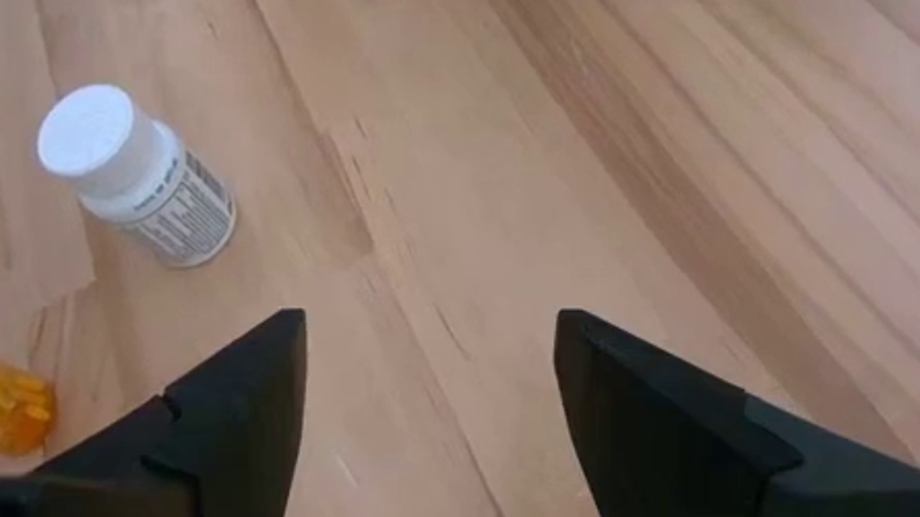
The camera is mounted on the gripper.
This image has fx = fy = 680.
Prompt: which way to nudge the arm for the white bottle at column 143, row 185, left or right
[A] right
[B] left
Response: B

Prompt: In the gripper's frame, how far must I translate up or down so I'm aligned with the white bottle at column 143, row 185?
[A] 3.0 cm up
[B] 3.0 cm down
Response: B

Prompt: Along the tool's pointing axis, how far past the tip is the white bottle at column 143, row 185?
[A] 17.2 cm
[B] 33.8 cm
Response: A

